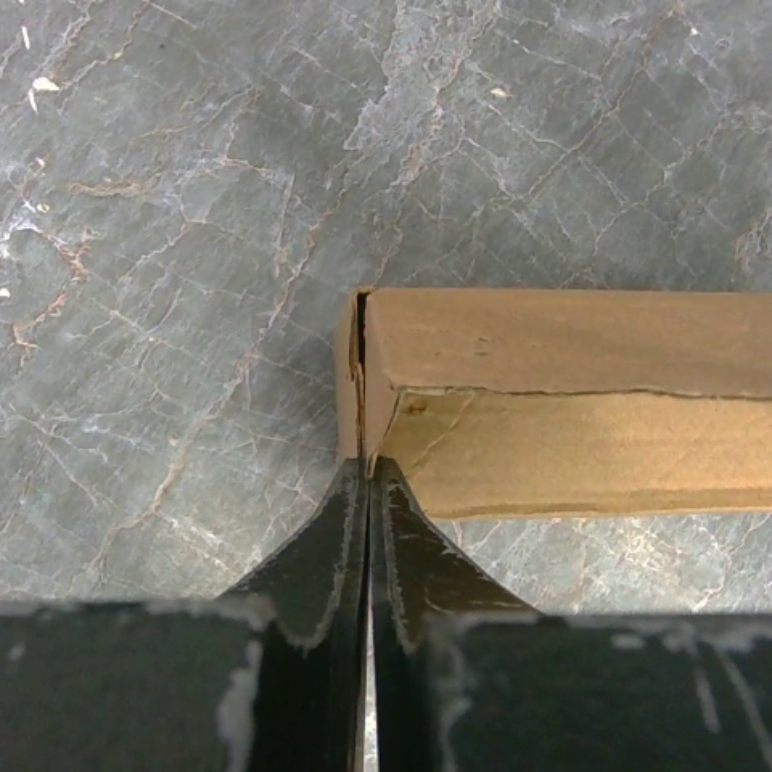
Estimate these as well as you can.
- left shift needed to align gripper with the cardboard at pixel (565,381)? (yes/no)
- no
